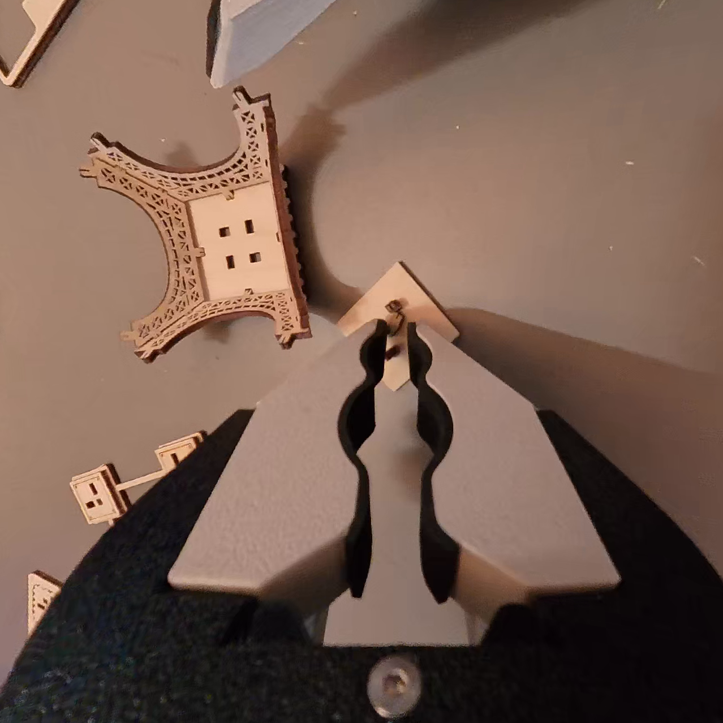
Estimate depth: point (638,103). Measure in centimetres. Return JSON.
Answer: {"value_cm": 12.0}
What is the distance between the camera and point (629,443) (centimetres)? Return JSON.
Answer: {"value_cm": 13.5}
As seen in the photo, which lies farther from the camera: point (577,237) or point (383,443)? Return JSON.
Answer: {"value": "point (383,443)"}
Can you tell if point (605,590) is closer to the camera than the small square wooden plate at (405,295)? Return JSON.
Answer: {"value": true}
Estimate how far from the lens point (333,266) is. Measure in centimetres. Return JSON.
Answer: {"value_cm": 16.2}
How far into the scene is point (345,201), counting from the camera (centimetres)? Return JSON.
Answer: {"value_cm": 15.6}
